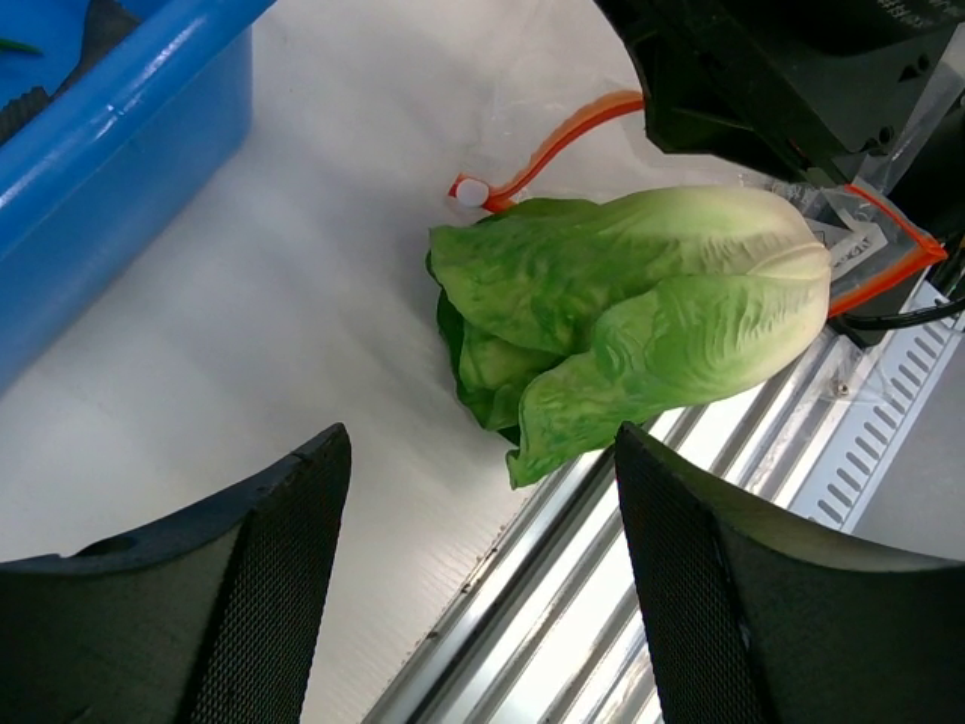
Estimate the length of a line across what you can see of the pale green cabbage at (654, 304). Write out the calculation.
True size ≈ 16.4 cm
Edge pixels: (454, 364), (827, 253)
Apparent size = sqrt((827 - 454)^2 + (364 - 253)^2) = 389 px
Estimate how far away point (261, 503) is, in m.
0.09
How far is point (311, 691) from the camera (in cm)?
25.6
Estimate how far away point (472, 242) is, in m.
0.23
